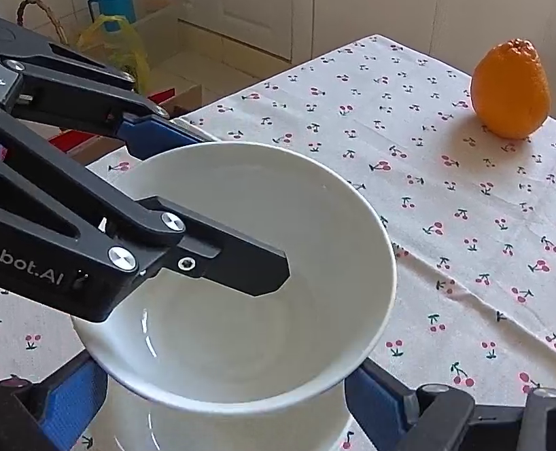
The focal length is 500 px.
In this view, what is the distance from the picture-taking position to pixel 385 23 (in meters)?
1.215

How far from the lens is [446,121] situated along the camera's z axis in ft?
1.537

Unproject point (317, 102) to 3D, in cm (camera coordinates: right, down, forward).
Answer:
(3.9, -11.8, 47.9)

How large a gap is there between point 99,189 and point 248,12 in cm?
157.0

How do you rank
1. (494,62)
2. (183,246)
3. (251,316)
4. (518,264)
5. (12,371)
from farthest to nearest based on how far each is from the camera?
(494,62) > (518,264) > (12,371) > (251,316) > (183,246)

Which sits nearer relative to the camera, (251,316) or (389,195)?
(251,316)

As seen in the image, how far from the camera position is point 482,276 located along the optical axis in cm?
32.8

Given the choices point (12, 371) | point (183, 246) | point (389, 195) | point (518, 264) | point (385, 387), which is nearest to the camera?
point (385, 387)

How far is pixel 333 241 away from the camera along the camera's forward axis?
0.166 metres

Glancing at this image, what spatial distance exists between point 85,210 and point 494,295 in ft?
0.921

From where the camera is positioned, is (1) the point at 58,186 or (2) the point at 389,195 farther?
(2) the point at 389,195

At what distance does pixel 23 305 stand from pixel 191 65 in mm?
1574

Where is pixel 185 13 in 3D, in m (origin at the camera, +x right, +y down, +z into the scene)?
(-0.332, -0.797, 1.757)

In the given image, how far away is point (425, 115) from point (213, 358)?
0.385 meters

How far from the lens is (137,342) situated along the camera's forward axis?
0.474 ft

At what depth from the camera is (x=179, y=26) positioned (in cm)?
175.5

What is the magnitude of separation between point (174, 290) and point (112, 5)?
167.0 cm

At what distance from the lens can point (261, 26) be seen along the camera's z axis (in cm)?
153.7

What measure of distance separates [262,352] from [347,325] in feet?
0.102

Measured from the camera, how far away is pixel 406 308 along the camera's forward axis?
1.016 ft

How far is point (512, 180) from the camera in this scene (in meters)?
0.408

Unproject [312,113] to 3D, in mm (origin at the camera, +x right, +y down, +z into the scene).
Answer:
(33, -103, 463)

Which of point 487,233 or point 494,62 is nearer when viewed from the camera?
point 487,233
